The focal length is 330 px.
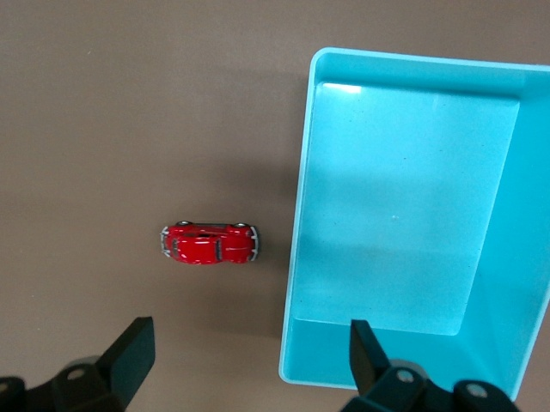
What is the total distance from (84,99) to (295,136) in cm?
24.4

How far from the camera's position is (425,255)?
15.80 inches

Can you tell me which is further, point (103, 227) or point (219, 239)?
point (103, 227)

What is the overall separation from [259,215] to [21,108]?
11.95 inches

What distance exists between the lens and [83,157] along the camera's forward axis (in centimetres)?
39.3

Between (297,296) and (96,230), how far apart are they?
268mm

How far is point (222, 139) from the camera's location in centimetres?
37.9

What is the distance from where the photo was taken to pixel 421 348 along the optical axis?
403 mm

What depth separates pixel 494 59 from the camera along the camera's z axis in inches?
13.55

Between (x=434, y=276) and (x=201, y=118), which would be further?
(x=434, y=276)

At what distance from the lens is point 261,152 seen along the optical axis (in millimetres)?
381

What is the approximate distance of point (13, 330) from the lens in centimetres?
46.2

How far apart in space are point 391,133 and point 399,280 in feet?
0.590

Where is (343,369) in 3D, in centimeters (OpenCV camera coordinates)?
(7.2, 17.6, 35.8)

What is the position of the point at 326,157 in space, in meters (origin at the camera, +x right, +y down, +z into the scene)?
(0.056, -0.057, 0.379)

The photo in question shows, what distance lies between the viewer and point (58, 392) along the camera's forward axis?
9.8cm

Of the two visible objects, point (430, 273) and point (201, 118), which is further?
point (430, 273)

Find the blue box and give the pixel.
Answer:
[296,258]

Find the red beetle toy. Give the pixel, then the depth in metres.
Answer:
(210,245), 0.378 metres
